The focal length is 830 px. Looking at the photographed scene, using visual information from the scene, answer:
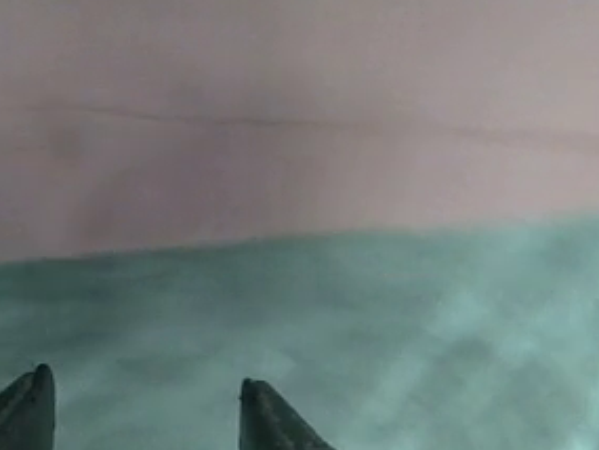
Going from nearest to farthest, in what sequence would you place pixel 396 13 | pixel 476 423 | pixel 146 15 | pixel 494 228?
1. pixel 146 15
2. pixel 396 13
3. pixel 494 228
4. pixel 476 423

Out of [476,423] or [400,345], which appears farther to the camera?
[476,423]

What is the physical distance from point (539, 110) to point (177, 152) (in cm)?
7.8

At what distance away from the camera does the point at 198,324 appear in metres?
0.170

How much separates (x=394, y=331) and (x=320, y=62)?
7.3cm

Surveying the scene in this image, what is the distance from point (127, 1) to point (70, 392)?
3.16 inches

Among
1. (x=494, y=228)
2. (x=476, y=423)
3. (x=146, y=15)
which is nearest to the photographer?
(x=146, y=15)

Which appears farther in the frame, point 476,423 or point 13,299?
point 476,423

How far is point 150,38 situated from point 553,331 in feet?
0.455

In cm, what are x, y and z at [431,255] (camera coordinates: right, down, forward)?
(2.9, 0.7, 19.0)

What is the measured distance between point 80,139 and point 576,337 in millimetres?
150

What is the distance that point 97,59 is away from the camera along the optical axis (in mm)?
133

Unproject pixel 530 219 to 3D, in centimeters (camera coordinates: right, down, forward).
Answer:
(5.2, -0.1, 19.8)

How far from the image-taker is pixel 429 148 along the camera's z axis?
174 millimetres

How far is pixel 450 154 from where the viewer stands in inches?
6.97

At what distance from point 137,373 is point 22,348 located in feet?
0.087

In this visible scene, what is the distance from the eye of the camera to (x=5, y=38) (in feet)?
0.410

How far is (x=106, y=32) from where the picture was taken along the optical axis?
132 millimetres

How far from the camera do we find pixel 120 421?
0.175 meters

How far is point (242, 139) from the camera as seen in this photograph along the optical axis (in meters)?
0.153

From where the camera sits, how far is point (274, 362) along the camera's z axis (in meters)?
0.186

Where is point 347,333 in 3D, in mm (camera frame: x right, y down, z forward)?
(11, 25, 191)

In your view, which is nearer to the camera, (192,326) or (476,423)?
(192,326)
